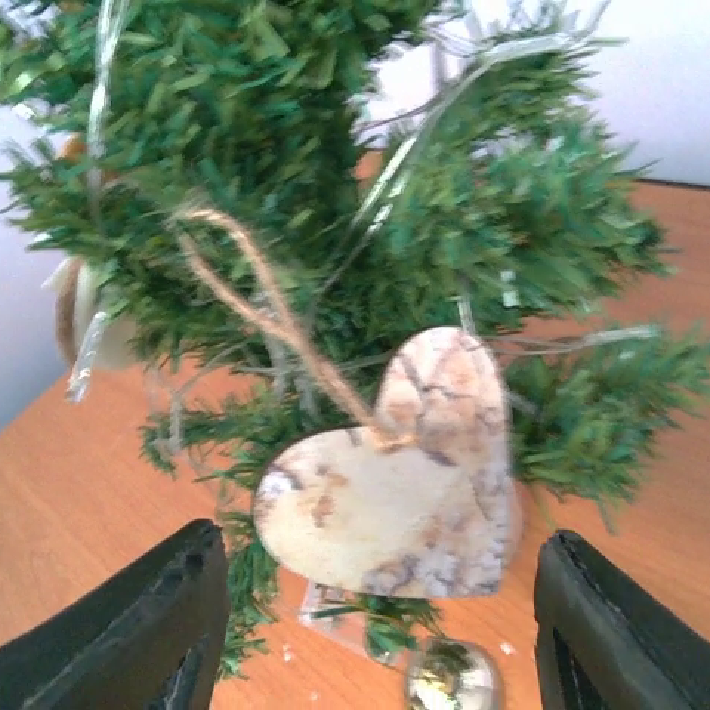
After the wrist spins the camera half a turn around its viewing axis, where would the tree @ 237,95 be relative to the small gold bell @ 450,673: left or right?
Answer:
Right.
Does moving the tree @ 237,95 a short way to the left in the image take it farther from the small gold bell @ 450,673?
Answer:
Yes.
